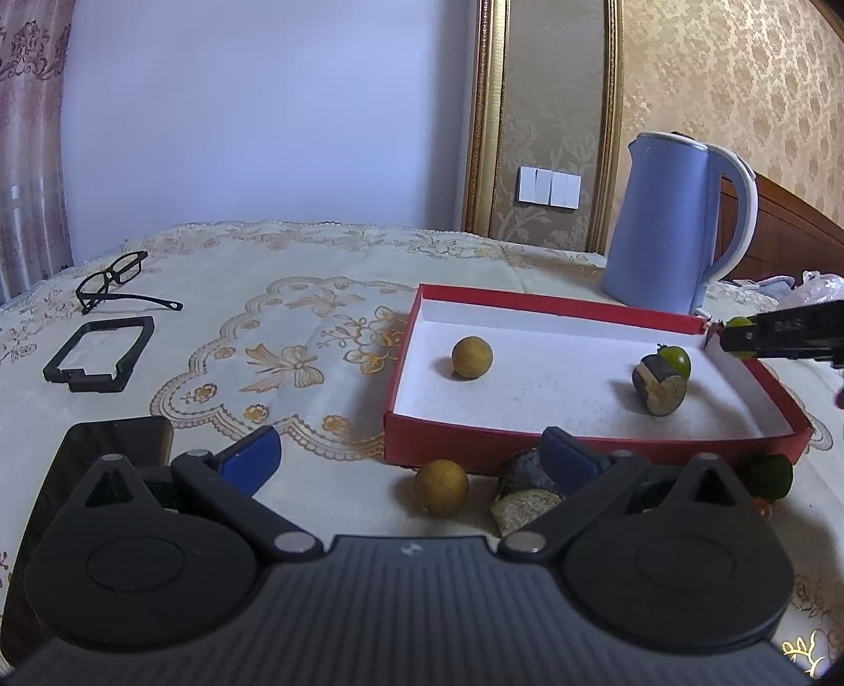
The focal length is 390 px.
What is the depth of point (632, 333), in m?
0.338
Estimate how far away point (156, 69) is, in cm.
72.1
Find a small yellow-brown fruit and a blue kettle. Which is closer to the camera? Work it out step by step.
Small yellow-brown fruit: at (441, 484), depth ≈ 16.4 cm
Blue kettle: at (660, 265), depth ≈ 40.5 cm
Comparison: 16.4 < 40.5
Closer to the camera: small yellow-brown fruit
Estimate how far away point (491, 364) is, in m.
0.293
